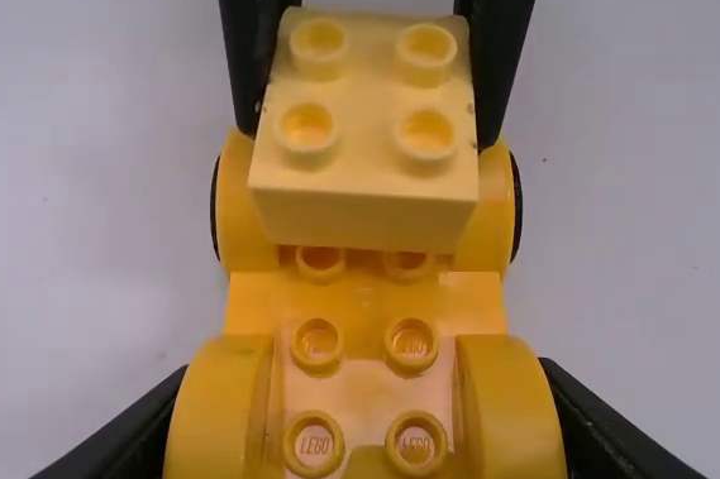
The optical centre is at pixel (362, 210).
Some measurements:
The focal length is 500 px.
Determine the 3D coordinates of the dark wheel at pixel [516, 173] in the camera frame, defined as x right, y down, z forward, and express them in cm.

(3.1, -0.8, 10.0)

